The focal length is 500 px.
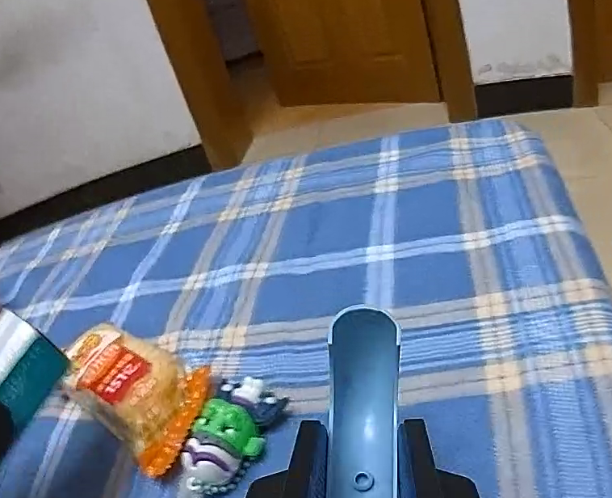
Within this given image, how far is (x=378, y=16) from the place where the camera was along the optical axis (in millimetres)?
1726

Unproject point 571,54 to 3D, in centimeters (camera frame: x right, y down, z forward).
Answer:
(86.4, -68.5, 142.5)

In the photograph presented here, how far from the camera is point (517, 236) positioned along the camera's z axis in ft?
0.723

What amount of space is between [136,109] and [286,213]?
5.499 feet

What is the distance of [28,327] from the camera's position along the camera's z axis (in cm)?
14.2

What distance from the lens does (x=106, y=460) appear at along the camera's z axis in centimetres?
18.7

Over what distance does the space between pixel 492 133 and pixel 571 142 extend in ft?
4.127

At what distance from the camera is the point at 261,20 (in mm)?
2015

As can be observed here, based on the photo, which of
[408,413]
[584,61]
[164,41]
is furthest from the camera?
[164,41]

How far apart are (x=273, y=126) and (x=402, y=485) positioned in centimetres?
208.5

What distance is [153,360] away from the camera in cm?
20.1

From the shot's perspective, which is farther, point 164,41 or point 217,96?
point 217,96

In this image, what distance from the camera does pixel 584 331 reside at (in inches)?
6.47

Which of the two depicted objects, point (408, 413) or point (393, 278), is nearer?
point (408, 413)

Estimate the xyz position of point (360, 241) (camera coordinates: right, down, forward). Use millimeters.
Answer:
(28, -4, 256)

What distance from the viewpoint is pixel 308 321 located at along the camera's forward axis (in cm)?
21.9

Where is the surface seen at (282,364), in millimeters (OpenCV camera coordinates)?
(-10, 47, 202)

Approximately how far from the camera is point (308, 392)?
186mm

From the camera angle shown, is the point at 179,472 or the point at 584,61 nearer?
the point at 179,472

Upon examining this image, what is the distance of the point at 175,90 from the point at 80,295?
61.70 inches

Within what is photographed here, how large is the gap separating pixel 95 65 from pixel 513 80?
148.3cm

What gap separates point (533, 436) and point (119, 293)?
9.58 inches

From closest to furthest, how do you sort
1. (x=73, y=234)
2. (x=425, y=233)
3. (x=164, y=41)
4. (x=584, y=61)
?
(x=425, y=233)
(x=73, y=234)
(x=584, y=61)
(x=164, y=41)
